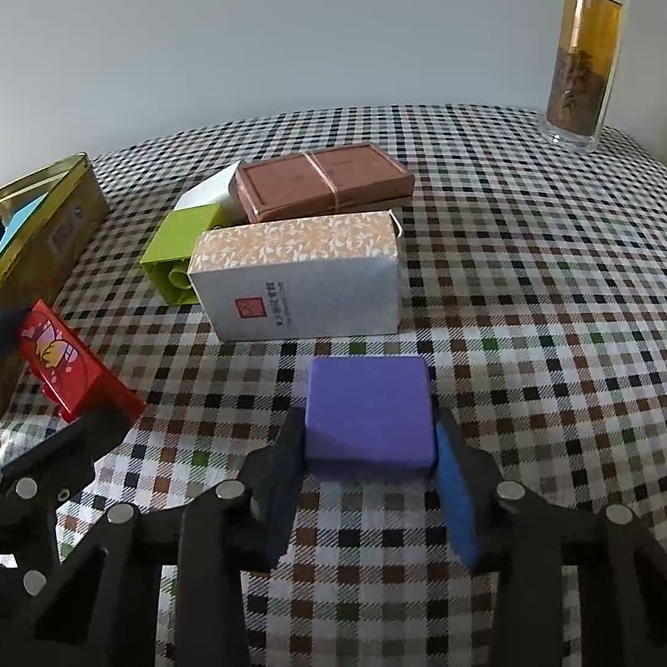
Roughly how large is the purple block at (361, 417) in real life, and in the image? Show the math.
Real size ≈ 3.6 cm
Endpoints: (306, 418), (431, 417)
Apparent size = √((431 - 306)² + (418 - 417)²) = 125 px
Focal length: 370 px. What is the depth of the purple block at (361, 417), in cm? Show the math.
Distance = focal length · real size / apparent size = 370 · 3.6 / 125 = 10.7 cm
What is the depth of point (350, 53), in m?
0.29
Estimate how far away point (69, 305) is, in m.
0.16
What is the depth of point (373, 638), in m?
0.08
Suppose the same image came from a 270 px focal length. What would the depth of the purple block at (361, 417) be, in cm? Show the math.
Distance = focal length · real size / apparent size = 270 · 3.6 / 125 = 7.8 cm
